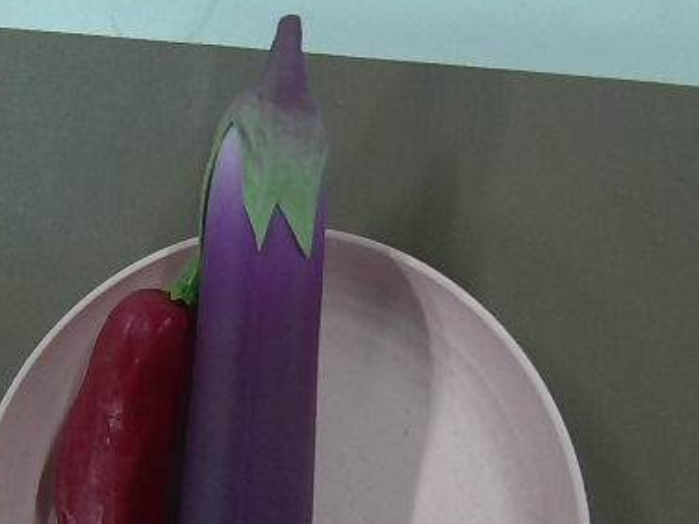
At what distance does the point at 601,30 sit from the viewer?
0.416 metres

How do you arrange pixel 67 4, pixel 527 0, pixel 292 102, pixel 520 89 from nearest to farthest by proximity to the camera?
1. pixel 292 102
2. pixel 520 89
3. pixel 527 0
4. pixel 67 4

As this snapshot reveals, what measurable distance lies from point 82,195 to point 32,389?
8.2 centimetres

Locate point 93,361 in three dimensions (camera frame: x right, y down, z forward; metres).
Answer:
(-0.084, 0.033, 0.278)

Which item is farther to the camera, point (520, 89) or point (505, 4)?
point (505, 4)

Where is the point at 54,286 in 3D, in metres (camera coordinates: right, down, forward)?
(-0.112, 0.009, 0.325)

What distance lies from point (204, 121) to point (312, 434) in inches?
5.31

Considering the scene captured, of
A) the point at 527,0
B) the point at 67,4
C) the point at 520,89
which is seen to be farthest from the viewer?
the point at 67,4

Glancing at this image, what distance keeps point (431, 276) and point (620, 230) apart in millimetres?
70

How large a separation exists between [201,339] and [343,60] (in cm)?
12.7

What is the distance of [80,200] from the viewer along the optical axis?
33.2cm

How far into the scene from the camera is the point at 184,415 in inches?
10.70

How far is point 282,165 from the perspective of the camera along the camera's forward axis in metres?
0.249

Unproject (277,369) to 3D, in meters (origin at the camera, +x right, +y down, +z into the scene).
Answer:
(-0.021, 0.031, 0.249)

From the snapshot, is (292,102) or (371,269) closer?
(292,102)

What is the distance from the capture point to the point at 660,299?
0.927 feet

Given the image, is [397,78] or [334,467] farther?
[397,78]

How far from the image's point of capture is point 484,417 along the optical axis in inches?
10.92

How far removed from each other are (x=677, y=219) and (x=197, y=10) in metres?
0.279

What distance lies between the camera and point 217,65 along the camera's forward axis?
0.335m

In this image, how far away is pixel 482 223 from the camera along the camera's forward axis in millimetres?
300

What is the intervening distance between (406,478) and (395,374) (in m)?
0.034

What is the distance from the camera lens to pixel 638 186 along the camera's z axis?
293 millimetres
